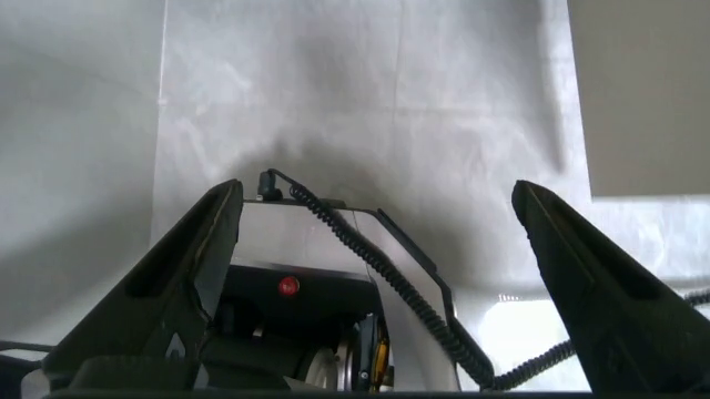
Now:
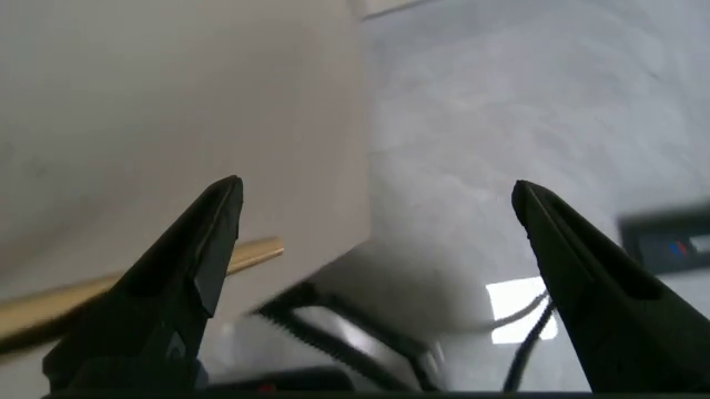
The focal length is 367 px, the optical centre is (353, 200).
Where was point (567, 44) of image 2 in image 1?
out of view
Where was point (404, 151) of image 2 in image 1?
[548, 97]
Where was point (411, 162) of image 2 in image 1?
[552, 110]
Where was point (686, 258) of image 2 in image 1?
out of view
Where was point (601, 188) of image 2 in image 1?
out of view
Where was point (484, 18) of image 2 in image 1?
out of view
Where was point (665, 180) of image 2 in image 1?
out of view
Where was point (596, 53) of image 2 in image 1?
out of view
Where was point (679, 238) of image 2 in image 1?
out of view
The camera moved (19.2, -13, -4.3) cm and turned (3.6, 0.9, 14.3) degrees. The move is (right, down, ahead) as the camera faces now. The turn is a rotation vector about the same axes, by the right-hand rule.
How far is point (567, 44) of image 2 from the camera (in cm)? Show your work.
In image 1: out of view, so can't triangulate
Depth ≈ 65.6 cm
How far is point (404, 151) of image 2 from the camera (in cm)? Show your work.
In image 1: (548, 97)
Lens distortion: small
Corrected for the turn = (548, 97) rotated by (-3.6, -0.9, -14.3) degrees = (509, 79)
Parallax in x = 509 − 404 = 105 px
Pixels from centre = 509 − 353 = 156 px
Depth = (focal length × move right − pixels from centre × move ahead) ÷ parallax = (367 × 19.2 − 156 × (-4.3)) ÷ 105 = (7046.4 − (-670.8)) ÷ 105 = 7717.2 ÷ 105 = 73.5 cm
